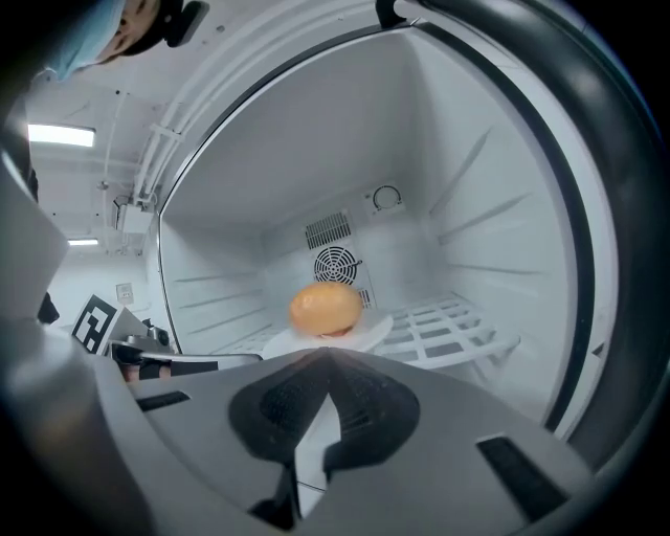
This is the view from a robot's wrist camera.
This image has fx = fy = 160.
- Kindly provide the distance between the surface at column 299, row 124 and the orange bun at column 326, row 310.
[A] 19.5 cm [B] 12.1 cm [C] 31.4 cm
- A
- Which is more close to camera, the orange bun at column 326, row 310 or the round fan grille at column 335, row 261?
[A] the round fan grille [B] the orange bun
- B
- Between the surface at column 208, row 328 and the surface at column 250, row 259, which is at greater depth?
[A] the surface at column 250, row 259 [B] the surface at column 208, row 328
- A
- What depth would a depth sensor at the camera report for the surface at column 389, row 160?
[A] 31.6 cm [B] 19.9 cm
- B
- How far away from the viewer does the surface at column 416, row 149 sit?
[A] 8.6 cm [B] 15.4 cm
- B
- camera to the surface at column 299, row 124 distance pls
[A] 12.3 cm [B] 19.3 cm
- A
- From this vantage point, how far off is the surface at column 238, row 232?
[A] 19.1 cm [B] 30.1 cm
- B
